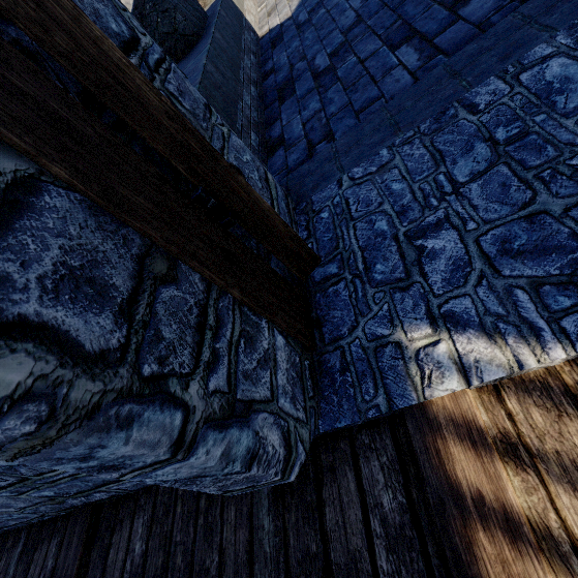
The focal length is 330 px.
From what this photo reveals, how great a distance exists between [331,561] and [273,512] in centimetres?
40

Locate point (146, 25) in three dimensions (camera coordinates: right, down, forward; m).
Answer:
(-2.01, -3.71, 4.84)

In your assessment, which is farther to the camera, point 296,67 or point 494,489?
point 296,67

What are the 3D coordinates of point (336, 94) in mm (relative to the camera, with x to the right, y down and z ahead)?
(530, -2151, 3747)

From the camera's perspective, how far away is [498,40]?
8.12 ft

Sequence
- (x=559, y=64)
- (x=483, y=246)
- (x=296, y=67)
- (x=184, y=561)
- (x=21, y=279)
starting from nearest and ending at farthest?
(x=21, y=279) → (x=483, y=246) → (x=184, y=561) → (x=559, y=64) → (x=296, y=67)

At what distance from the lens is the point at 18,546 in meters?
3.10

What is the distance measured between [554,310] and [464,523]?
936 mm

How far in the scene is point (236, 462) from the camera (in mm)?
1234

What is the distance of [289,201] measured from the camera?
296 cm

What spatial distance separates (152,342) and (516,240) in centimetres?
173

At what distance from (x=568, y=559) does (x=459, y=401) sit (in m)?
0.58

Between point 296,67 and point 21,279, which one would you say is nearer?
point 21,279

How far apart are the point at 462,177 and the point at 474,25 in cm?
180

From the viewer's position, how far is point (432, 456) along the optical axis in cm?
139

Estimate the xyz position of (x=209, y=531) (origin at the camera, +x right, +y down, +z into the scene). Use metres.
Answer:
(-0.47, 1.44, 1.91)

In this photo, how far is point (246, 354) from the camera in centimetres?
145

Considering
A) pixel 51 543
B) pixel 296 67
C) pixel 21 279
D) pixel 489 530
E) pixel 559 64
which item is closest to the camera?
pixel 21 279

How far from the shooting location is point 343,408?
1.74 m

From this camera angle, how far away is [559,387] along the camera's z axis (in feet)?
4.18

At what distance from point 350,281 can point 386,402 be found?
0.83 metres

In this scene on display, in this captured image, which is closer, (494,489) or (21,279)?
(21,279)

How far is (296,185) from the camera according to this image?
127 inches
